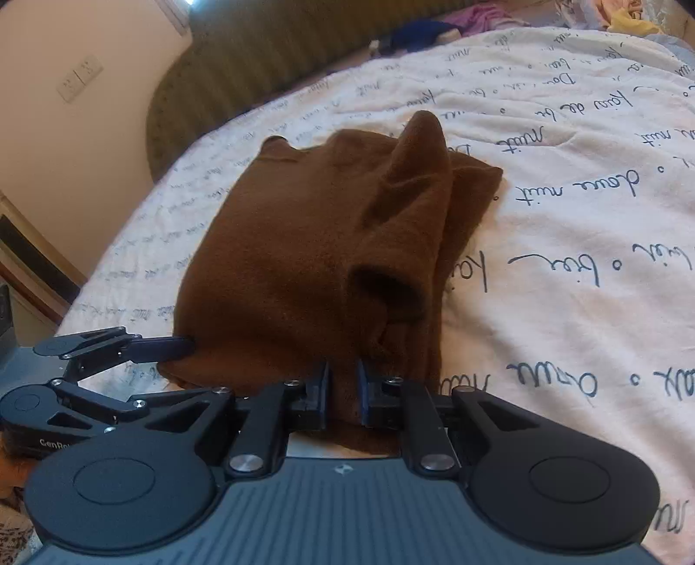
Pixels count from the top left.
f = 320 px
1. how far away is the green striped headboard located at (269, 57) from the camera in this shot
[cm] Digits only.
87.0
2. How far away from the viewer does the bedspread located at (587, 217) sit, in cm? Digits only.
14.4
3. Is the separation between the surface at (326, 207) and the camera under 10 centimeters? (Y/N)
N
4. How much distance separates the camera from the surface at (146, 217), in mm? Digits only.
500
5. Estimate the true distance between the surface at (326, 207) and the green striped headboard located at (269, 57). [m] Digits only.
1.026
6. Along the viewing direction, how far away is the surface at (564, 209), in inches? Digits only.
6.1
